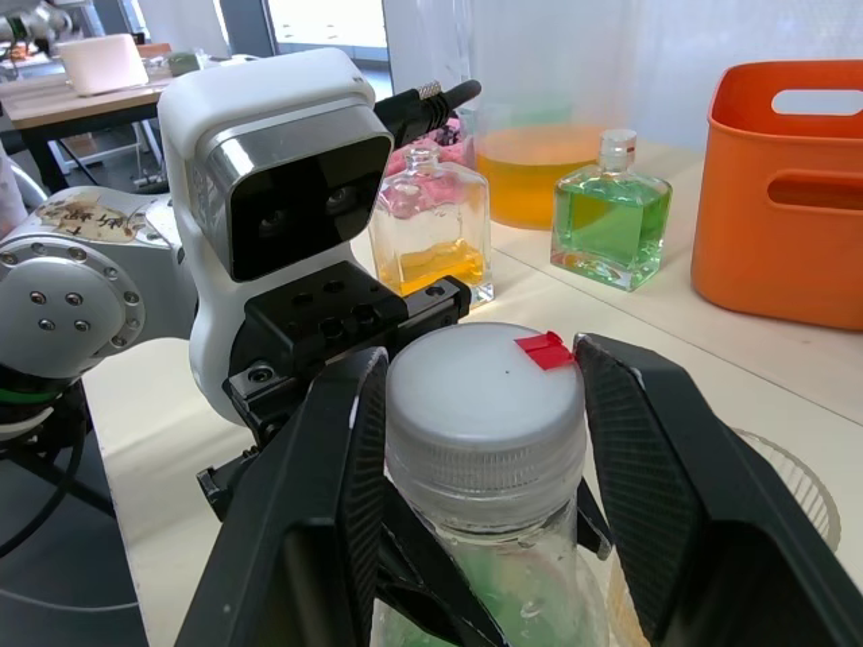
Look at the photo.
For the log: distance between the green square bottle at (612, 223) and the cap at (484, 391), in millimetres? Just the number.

386

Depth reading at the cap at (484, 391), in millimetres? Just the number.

95

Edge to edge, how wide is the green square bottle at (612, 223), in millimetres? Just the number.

96

